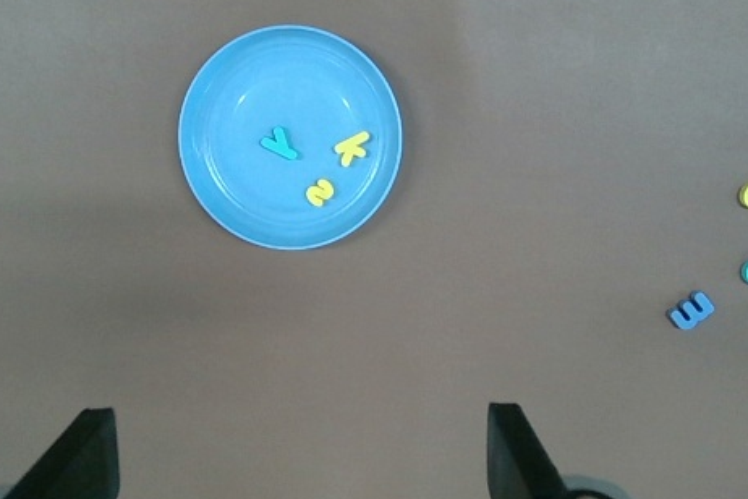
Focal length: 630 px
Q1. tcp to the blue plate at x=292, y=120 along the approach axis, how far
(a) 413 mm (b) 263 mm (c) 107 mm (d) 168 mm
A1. a

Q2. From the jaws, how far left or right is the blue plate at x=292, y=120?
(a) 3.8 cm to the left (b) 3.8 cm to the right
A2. a

